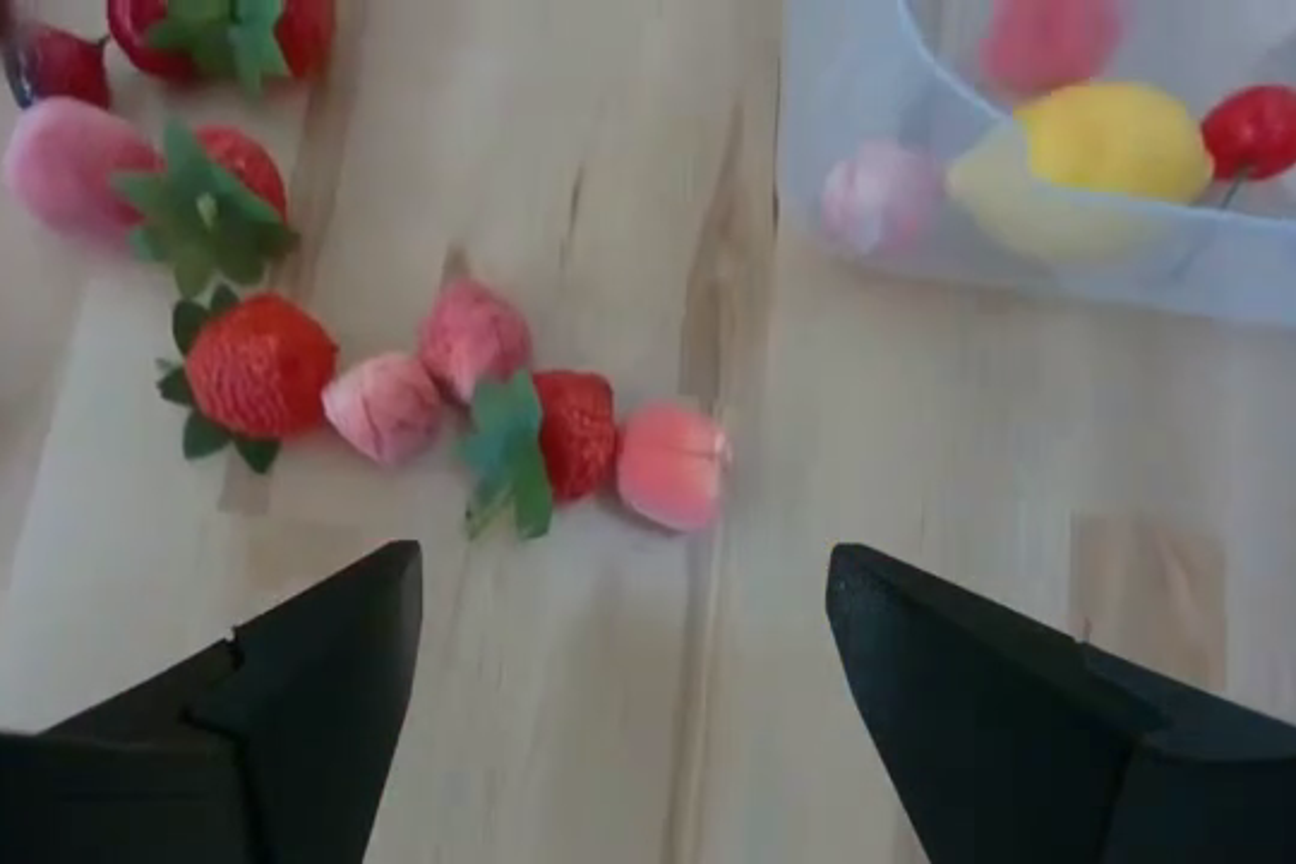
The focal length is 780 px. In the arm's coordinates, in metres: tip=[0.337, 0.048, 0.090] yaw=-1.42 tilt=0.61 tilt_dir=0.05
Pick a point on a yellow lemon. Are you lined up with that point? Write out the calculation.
Yellow lemon: pixel (1105, 135)
Where the gripper would land, going straight down: (578, 604)
Error right in the picture ≈ 0.122 m
Error up in the picture ≈ 0.104 m
Picture right, in the arm's axes = (cos(yaw), sin(yaw)) = (cos(-1.42), sin(-1.42)) = (0.150, -0.989)
Picture up, in the arm's axes = (-sin(yaw), cos(yaw)) = (0.989, 0.150)
Move = error right × picture right + error up × picture up = 0.122 × (0.150, -0.989) + 0.104 × (0.989, 0.150) = (0.121, -0.105) m
New position = tip + move = (0.337, 0.048) + (0.121, -0.105) = (0.458, -0.057) m
Length of the move = √(0.121² + (-0.105)²) = 0.160 m
Lined up (within 0.02 m)? 0.160 ≥ 0.02, so no
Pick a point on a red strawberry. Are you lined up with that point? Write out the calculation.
Red strawberry: pixel (577, 394)
Where the gripper would land, going straight down: (578, 604)
Error right in the picture ≈ -0.001 m
Error up in the picture ≈ 0.045 m
Picture right, in the arm's axes = (cos(yaw), sin(yaw)) = (cos(-1.42), sin(-1.42)) = (0.150, -0.989)
Picture up, in the arm's axes = (-sin(yaw), cos(yaw)) = (0.989, 0.150)
Move = error right × picture right + error up × picture up = -0.001 × (0.150, -0.989) + 0.045 × (0.989, 0.150) = (0.044, 0.008) m
New position = tip + move = (0.337, 0.048) + (0.044, 0.008) = (0.381, 0.056) m
Length of the move = √(0.044² + 0.008²) = 0.045 m
Lined up (within 0.02 m)? 0.045 ≥ 0.02, so no
